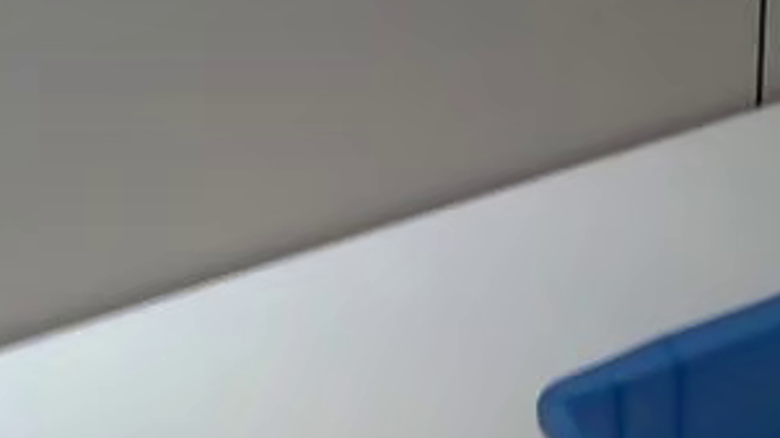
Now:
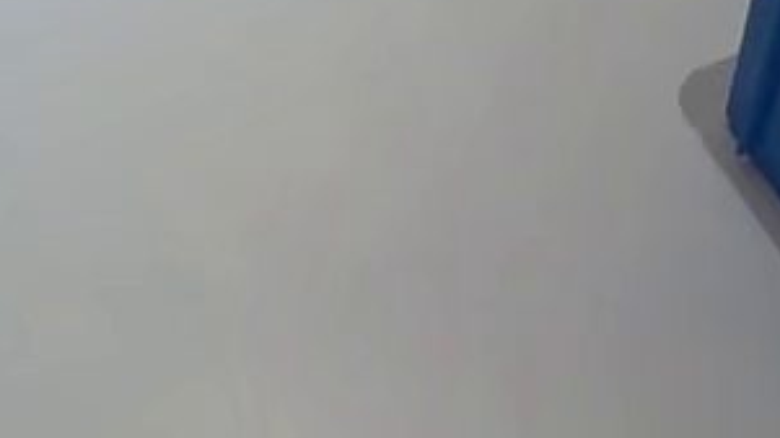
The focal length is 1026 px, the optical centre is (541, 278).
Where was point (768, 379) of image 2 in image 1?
out of view
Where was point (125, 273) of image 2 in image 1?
out of view
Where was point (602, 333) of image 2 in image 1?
out of view
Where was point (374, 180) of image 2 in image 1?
out of view
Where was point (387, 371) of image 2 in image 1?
out of view
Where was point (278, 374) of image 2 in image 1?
out of view
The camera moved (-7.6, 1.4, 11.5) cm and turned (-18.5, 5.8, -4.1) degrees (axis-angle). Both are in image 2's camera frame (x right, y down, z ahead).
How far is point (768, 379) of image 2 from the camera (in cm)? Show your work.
In image 1: out of view, so can't triangulate
Depth by eye ≈ 23.5 cm
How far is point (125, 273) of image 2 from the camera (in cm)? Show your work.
In image 1: out of view, so can't triangulate
Depth by eye ≈ 23.8 cm
